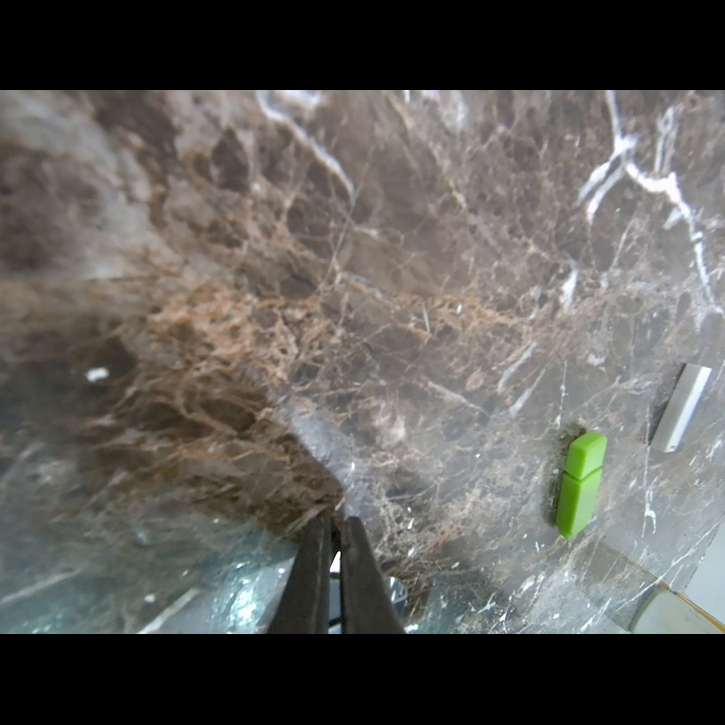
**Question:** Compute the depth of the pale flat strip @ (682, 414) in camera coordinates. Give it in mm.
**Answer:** Approximately 215 mm

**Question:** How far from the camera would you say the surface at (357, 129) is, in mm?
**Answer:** Approximately 69 mm

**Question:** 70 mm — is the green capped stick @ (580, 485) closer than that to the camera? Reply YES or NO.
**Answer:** NO

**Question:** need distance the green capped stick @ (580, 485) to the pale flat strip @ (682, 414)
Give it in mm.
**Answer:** Approximately 109 mm

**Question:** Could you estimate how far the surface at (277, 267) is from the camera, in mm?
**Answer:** Approximately 68 mm

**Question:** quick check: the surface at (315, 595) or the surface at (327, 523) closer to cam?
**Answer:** The surface at (315, 595)

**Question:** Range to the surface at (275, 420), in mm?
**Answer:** Approximately 78 mm

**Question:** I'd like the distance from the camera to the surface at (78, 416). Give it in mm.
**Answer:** Approximately 56 mm

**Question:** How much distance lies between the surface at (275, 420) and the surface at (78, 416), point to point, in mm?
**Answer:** Approximately 41 mm

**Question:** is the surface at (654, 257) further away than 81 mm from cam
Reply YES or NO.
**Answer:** YES

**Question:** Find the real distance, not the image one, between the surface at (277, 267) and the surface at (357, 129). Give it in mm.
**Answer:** Approximately 35 mm

